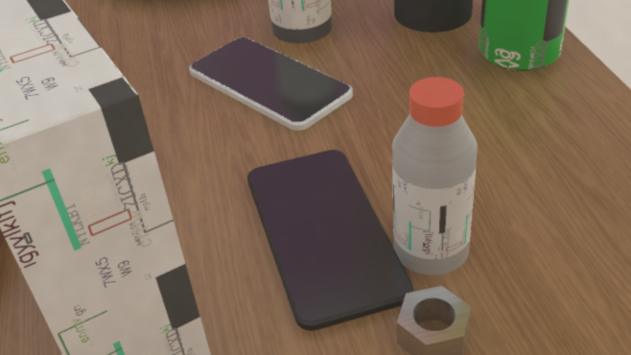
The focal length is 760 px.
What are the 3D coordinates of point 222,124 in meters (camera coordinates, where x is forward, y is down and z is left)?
(0.625, -0.044, 0.076)

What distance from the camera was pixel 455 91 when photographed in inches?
16.53

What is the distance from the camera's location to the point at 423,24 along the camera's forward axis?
0.71 m

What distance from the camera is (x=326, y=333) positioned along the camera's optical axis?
1.493ft

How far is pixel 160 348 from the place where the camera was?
35.4 centimetres

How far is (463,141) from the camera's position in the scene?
0.43 metres

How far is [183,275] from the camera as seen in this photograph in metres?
0.34

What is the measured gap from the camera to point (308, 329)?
0.46 meters

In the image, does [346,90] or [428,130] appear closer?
[428,130]

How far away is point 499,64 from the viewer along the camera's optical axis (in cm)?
65.0

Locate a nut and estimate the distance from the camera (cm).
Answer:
[435,310], 45.0 cm

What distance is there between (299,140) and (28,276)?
329 millimetres

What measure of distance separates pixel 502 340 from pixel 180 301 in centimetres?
20.0

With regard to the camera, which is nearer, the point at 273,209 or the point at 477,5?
the point at 273,209

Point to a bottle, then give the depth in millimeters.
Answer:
(433, 179), 431 millimeters

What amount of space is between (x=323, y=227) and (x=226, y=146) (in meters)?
0.13

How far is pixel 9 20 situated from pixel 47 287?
11.4 centimetres

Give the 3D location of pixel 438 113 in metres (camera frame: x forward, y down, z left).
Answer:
(0.412, -0.035, -0.067)

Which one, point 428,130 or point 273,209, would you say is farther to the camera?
point 273,209

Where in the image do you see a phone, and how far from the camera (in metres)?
[327,241], 0.502 metres
